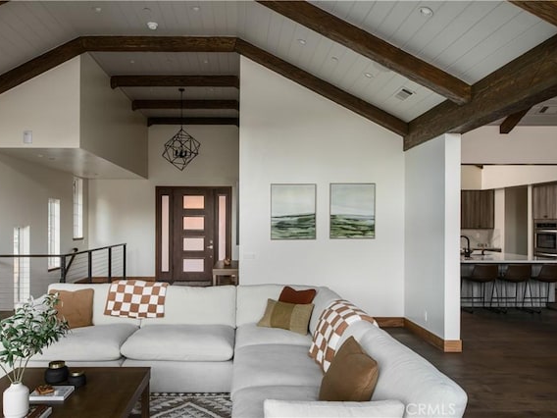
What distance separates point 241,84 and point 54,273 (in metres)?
4.95

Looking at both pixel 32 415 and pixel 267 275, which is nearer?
pixel 32 415

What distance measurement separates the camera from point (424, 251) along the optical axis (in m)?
5.49

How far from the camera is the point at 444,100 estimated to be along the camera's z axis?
191 inches

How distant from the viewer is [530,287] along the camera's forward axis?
715cm

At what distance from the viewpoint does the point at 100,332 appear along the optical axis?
3675 mm

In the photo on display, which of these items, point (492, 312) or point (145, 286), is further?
point (492, 312)

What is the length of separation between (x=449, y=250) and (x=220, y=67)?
433 centimetres

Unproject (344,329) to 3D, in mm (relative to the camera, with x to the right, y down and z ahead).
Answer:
(429, 780, 2789)

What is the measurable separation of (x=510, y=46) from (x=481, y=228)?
281 inches

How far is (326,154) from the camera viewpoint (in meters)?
6.13

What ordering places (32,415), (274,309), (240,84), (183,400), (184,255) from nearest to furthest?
1. (32,415)
2. (183,400)
3. (274,309)
4. (240,84)
5. (184,255)

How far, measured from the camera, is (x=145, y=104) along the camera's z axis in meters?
8.50

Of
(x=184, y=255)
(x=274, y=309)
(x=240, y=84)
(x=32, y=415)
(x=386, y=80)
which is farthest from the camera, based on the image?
(x=184, y=255)

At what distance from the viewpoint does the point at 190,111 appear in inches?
366

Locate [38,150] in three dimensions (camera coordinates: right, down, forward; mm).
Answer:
(-3231, -786, 5685)

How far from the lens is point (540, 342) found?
17.1 ft

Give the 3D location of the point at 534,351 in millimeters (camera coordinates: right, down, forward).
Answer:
(2880, 1604, 4883)

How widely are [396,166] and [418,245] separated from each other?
4.02 feet

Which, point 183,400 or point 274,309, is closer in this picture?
point 183,400

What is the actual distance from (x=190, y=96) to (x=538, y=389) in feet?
23.2

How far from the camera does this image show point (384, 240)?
6166 millimetres

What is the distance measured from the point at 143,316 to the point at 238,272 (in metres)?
2.24
